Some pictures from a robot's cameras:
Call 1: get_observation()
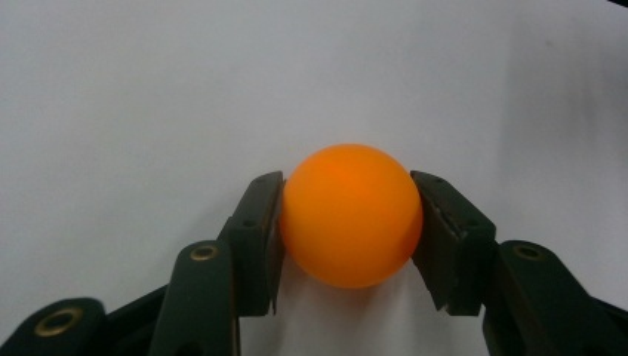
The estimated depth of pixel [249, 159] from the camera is 13cm.
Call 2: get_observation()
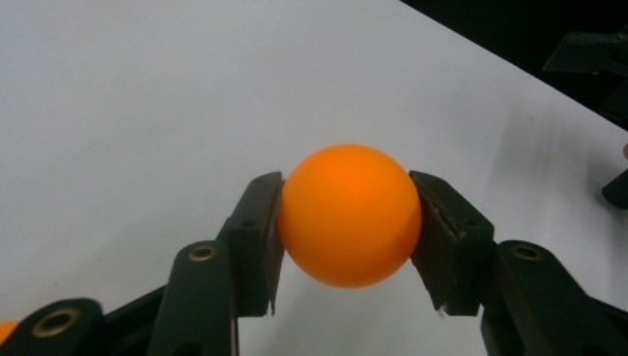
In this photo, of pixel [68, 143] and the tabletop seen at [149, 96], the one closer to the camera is pixel [68, 143].
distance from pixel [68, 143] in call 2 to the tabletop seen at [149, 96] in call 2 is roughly 6cm
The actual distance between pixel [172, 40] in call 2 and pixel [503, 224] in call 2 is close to 29cm.
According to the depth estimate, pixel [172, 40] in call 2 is 25cm from the camera.
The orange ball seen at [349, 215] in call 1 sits 7cm from the camera.
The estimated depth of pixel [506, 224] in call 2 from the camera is 23cm.
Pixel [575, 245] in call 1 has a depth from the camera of 12cm.
